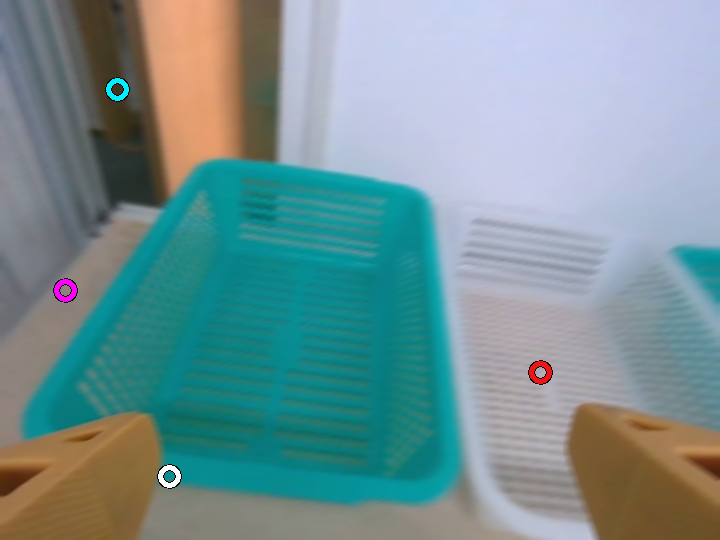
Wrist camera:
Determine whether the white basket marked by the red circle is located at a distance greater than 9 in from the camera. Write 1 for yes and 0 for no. 1
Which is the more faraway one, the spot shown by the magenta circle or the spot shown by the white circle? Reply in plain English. In terms of distance to the camera, between the spot shown by the magenta circle and the spot shown by the white circle the larger belongs to the spot shown by the magenta circle.
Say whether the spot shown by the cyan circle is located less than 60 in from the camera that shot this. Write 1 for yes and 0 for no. 0
